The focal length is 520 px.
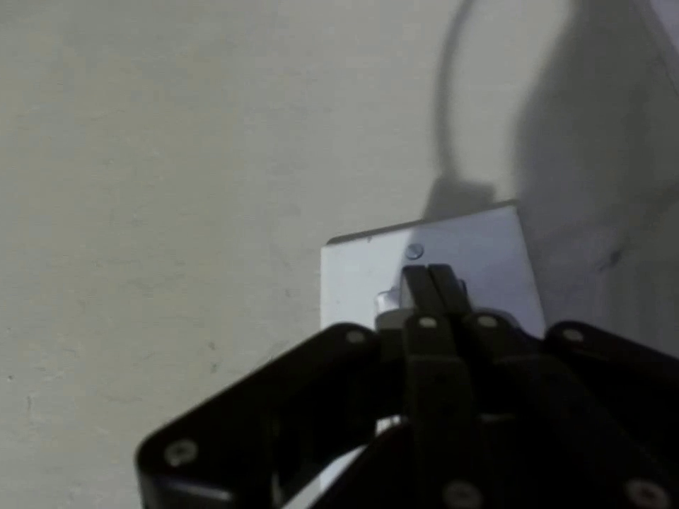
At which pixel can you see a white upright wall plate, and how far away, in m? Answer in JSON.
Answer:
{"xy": [349, 280], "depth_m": 0.206}

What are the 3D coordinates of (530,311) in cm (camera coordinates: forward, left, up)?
(17.5, -6.4, -1.9)

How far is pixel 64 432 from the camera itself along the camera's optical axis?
22.3cm

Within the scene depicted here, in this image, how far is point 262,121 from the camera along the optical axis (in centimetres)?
27.8

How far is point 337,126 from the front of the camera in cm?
25.6

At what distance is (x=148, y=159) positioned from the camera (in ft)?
0.974

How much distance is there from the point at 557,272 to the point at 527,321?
0.073 feet

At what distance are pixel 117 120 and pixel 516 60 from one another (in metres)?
0.239

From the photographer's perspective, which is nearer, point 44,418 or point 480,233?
point 480,233

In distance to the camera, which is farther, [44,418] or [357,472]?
[44,418]

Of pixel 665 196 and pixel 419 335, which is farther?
pixel 665 196

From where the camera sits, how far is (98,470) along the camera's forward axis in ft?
0.681

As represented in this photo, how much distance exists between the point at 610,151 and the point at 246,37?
0.226 meters

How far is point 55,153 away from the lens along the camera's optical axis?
335mm

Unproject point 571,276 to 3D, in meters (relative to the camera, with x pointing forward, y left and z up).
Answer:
(0.179, -0.080, -0.008)

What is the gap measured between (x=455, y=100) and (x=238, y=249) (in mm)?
120

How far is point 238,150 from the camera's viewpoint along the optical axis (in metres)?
0.274

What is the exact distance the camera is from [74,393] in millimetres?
232
